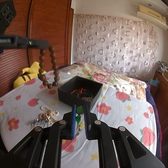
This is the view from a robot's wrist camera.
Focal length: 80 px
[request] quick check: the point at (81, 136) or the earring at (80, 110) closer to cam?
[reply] The earring at (80, 110) is closer to the camera.
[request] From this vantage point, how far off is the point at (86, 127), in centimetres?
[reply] About 7.3 cm from the camera.
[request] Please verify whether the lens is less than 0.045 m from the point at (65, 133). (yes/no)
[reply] No
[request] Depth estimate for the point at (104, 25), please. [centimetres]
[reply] Maybe 157.6 cm.
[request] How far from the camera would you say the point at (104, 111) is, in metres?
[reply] It's about 0.266 m away.
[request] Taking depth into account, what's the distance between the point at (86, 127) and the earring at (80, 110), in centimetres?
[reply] Estimated: 4.0 cm.
